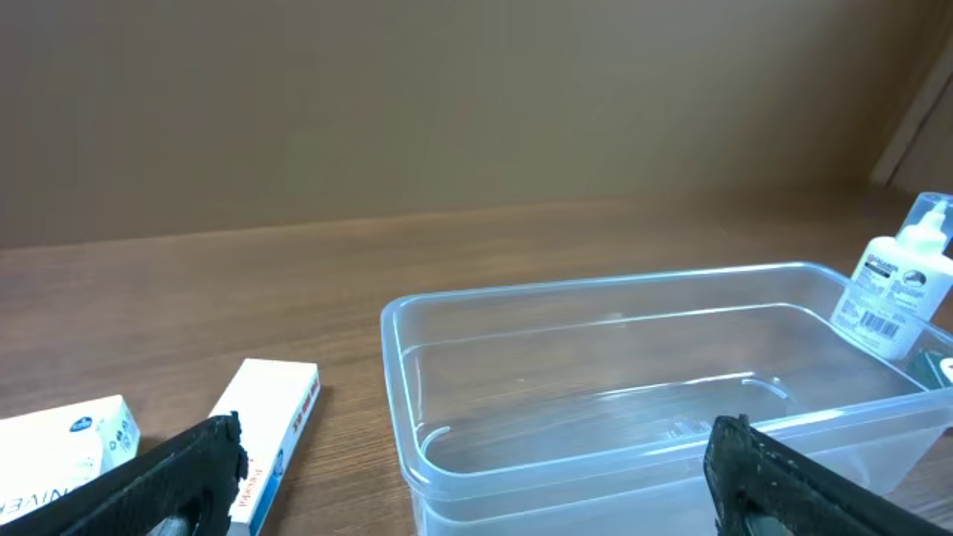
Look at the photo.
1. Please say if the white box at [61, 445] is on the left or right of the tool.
My answer: left.
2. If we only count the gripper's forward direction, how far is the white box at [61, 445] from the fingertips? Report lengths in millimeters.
110mm more.
